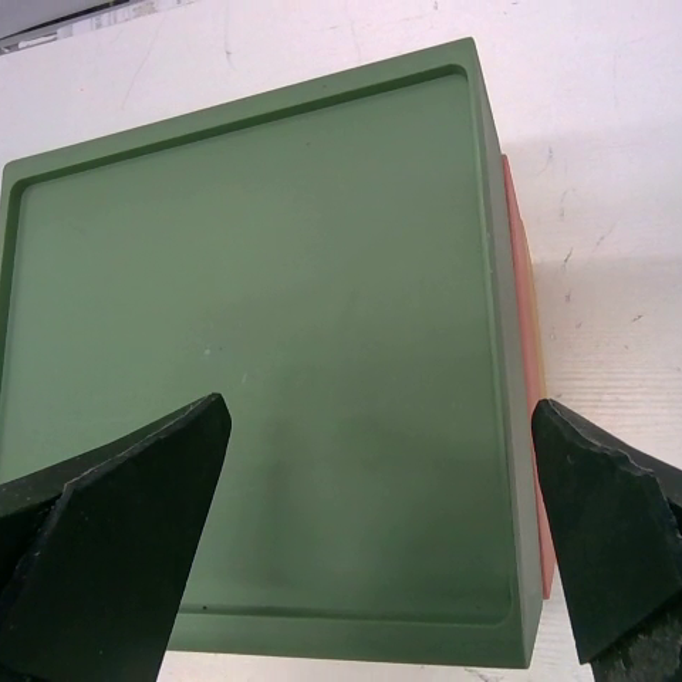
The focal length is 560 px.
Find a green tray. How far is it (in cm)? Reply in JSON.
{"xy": [293, 249], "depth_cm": 18.1}
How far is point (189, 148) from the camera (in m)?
0.204
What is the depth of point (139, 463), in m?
0.101
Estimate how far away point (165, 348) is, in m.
0.191
